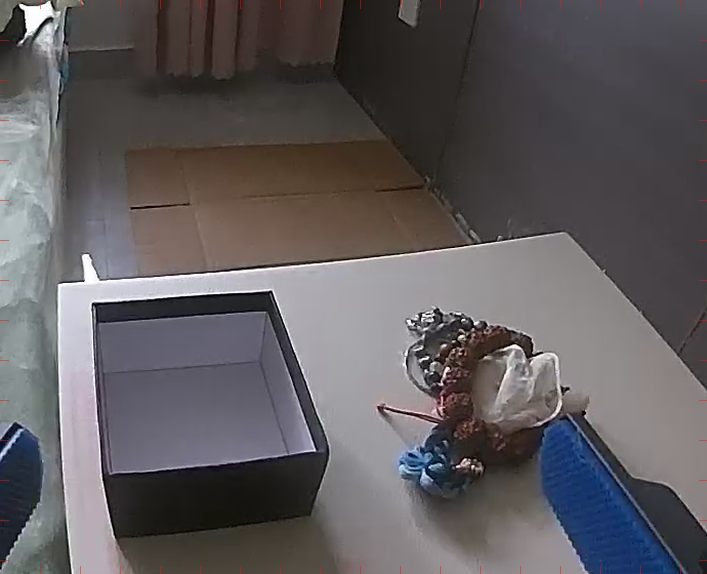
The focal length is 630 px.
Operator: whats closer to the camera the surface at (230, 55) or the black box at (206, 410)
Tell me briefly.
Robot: The black box at (206, 410), by the look of it.
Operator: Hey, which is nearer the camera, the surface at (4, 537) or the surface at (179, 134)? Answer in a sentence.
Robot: The surface at (4, 537) sits closer.
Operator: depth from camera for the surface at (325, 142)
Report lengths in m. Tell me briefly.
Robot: 1.598m or so.
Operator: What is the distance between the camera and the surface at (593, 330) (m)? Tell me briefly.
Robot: 0.475m or so.
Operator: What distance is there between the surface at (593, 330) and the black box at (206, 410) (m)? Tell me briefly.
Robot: Best guess: 0.303m.
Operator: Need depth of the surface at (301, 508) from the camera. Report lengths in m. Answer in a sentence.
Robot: The camera is 0.311m from the surface at (301, 508).
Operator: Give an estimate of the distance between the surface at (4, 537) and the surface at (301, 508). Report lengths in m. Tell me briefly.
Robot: Around 0.237m.
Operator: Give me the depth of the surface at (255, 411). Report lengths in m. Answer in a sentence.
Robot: That's 0.359m.
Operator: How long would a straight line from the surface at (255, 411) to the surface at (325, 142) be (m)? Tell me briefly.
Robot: Somewhere around 1.316m.
